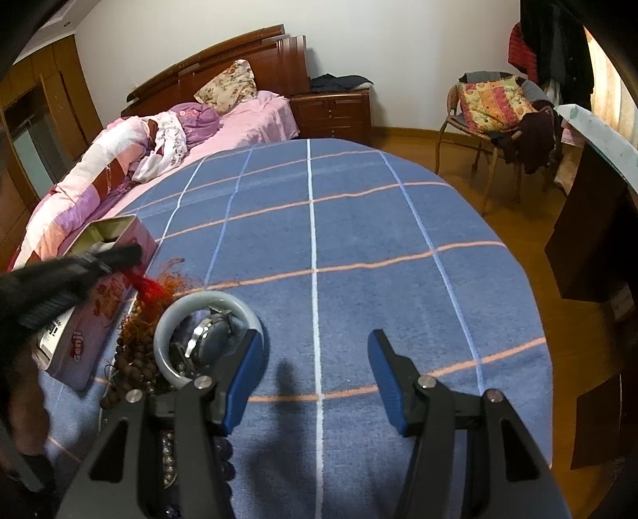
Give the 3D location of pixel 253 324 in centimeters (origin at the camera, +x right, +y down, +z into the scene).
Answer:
(-3.6, 3.2, 14.9)

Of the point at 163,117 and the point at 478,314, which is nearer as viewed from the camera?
the point at 478,314

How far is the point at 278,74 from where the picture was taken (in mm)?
1299

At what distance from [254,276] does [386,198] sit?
14.1cm

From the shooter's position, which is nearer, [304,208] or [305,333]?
[305,333]

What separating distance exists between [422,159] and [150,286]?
1747mm

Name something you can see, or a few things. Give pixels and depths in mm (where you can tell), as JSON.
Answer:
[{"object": "pale jade bangle", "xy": [207, 337]}, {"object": "pink bed", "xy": [260, 119], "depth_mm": 1124}, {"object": "blue checked cloth", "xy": [359, 240], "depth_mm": 193}, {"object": "tin box", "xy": [100, 319]}, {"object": "brown wooden bead necklace", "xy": [138, 339]}, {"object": "dark desk", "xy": [590, 224]}]

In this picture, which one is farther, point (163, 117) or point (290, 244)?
point (163, 117)

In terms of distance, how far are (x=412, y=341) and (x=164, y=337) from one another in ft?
0.50

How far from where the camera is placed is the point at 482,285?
0.14 m

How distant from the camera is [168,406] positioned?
63 millimetres

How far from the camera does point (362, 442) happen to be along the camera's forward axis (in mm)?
102

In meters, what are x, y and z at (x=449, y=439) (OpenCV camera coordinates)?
(0.037, 0.044, 0.046)

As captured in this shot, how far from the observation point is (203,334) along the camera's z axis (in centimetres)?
13.6

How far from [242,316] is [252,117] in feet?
4.60

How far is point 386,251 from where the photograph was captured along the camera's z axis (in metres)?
0.18

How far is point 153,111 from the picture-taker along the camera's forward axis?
5.114 ft

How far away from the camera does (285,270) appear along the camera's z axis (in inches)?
7.45
